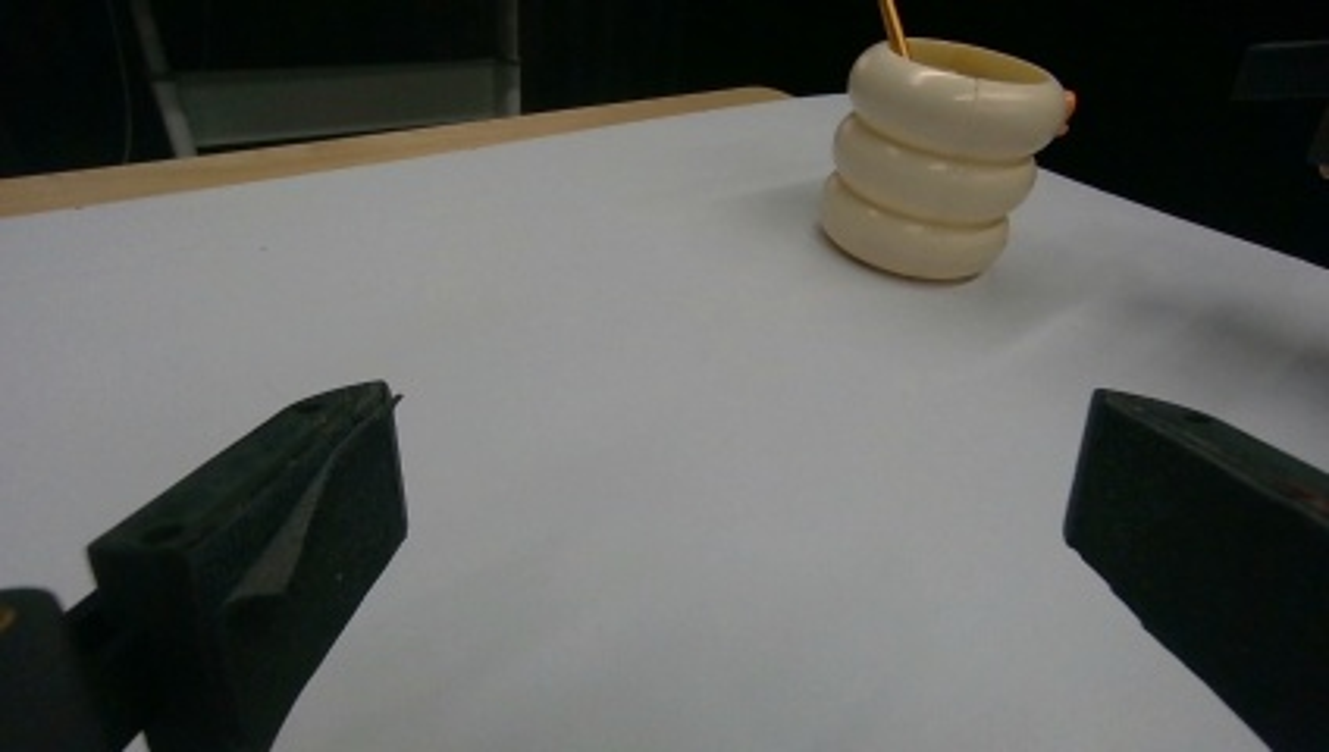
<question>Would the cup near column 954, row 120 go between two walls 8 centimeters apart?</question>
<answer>no</answer>
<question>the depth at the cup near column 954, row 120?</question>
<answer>11.7 inches</answer>
